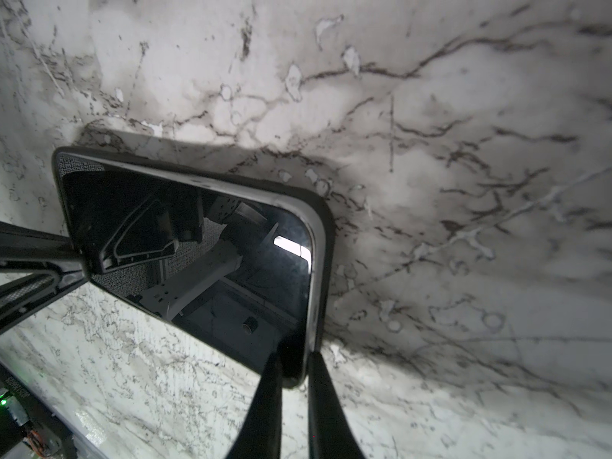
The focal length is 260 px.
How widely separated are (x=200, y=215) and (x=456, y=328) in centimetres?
9.9

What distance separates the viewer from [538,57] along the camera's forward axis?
59 millimetres

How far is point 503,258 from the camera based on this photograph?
74 millimetres

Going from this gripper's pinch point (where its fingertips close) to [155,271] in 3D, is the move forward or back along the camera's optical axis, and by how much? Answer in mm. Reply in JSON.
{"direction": "forward", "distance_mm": 28}

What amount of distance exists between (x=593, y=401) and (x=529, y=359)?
1.7 centimetres

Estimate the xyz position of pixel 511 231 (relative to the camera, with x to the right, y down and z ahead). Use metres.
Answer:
(0.055, 0.001, 0.071)

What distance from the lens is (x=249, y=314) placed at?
0.349 feet

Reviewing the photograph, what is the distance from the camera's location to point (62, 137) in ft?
0.45

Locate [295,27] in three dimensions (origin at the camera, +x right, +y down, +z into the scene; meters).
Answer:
(-0.003, -0.057, 0.076)

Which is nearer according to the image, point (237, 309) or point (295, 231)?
point (295, 231)

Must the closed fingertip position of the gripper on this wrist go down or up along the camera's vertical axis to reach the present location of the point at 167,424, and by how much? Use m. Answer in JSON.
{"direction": "down", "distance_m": 0.085}

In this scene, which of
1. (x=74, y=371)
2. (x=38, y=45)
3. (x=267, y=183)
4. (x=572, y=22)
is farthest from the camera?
(x=74, y=371)

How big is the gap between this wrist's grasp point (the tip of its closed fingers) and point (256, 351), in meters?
0.02

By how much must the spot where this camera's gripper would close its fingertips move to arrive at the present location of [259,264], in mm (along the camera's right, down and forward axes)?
(-13, -35, 1)

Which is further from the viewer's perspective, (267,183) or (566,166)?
(267,183)

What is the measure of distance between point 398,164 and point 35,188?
0.23 m

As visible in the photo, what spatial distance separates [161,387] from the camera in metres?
0.17

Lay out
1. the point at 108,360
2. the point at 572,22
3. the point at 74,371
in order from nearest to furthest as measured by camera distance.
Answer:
the point at 572,22 < the point at 108,360 < the point at 74,371

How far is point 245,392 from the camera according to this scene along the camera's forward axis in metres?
0.14

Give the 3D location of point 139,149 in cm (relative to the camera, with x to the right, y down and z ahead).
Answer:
(-7.8, -3.5, 11.6)

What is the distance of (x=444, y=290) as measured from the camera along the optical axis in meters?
0.08

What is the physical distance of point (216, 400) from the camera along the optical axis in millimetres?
152

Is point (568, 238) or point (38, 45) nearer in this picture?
point (568, 238)

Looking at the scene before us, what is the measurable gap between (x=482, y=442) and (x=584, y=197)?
8.2 cm

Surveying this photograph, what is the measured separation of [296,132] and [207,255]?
6.0 centimetres

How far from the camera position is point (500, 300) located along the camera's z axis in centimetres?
7.8

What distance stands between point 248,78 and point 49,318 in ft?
0.90
